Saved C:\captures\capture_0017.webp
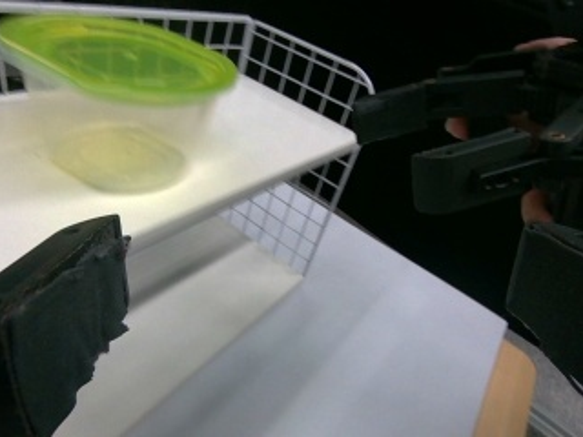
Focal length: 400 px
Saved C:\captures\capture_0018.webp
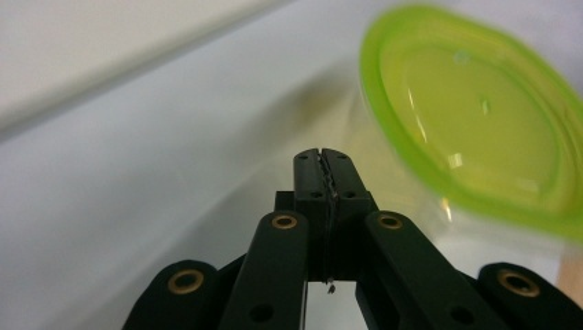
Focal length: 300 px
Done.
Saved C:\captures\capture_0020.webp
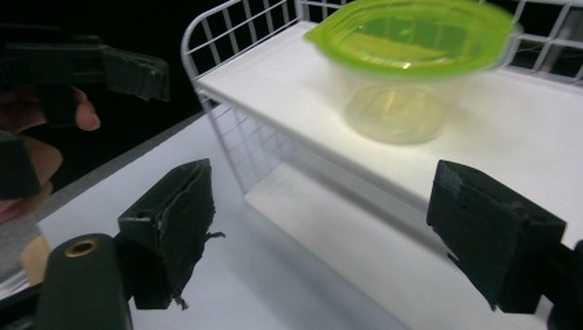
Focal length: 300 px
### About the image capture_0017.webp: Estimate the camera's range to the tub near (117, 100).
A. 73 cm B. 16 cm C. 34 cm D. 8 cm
B. 16 cm

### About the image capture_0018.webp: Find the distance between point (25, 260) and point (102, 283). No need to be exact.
3 cm

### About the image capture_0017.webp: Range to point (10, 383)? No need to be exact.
6 cm

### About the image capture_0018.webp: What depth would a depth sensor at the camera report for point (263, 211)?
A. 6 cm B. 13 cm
B. 13 cm

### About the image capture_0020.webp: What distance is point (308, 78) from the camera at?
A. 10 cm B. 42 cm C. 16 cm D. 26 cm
D. 26 cm

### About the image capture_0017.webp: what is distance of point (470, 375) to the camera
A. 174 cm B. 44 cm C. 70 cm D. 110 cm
B. 44 cm

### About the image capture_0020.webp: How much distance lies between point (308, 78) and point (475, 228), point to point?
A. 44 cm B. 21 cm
B. 21 cm

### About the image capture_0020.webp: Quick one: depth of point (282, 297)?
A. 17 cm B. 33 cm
B. 33 cm

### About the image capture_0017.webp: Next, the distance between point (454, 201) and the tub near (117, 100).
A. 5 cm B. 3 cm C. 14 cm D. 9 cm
C. 14 cm

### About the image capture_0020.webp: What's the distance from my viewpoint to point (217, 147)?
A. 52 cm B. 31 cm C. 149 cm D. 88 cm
A. 52 cm

